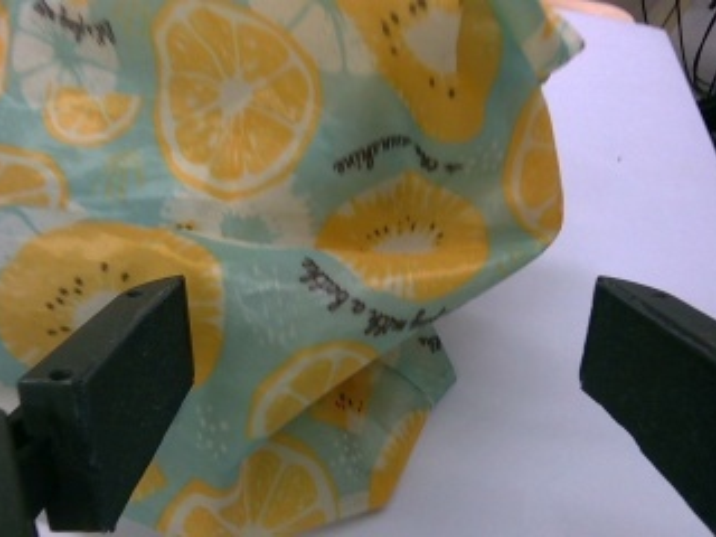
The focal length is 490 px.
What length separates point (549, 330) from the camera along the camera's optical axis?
18.9 cm

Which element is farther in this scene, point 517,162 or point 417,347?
point 417,347

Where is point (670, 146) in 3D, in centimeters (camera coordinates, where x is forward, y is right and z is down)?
(26.5, 16.9, -6.6)

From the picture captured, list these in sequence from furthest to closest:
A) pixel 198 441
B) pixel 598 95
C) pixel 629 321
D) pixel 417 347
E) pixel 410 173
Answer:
pixel 598 95 > pixel 417 347 > pixel 410 173 > pixel 198 441 > pixel 629 321

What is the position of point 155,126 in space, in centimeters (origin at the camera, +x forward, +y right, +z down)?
(12.5, -5.3, -3.7)

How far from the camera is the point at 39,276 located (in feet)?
0.355

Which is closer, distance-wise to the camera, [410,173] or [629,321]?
[629,321]

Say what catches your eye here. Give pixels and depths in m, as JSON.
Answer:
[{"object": "fabric", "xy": [242, 211], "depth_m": 0.124}]

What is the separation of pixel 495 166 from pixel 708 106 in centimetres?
126.0

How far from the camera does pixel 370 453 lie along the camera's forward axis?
0.144 meters

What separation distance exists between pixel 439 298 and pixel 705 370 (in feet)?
0.159

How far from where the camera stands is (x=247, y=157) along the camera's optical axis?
12.5cm

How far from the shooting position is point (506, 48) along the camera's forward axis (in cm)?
11.8

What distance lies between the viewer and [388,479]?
0.144 meters

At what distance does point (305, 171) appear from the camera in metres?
0.124

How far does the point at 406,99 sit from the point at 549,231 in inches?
2.00

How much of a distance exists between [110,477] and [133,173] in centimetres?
8.4

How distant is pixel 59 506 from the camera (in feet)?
0.206
